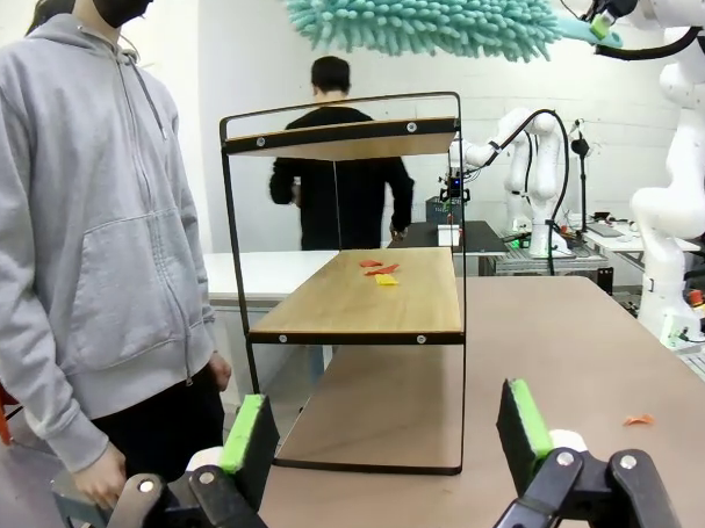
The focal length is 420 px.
Looking at the point at [31, 262] and the point at [349, 283], what sits nearer the lens is the point at [31, 262].
Looking at the point at [80, 136] and the point at [292, 267], what sits nearer the lens is the point at [80, 136].
Looking at the point at [225, 265] and the point at [468, 472], what sits nearer the lens is the point at [468, 472].
The distance separating the point at [225, 265] and the point at [309, 99] is roughly 259.1 centimetres.
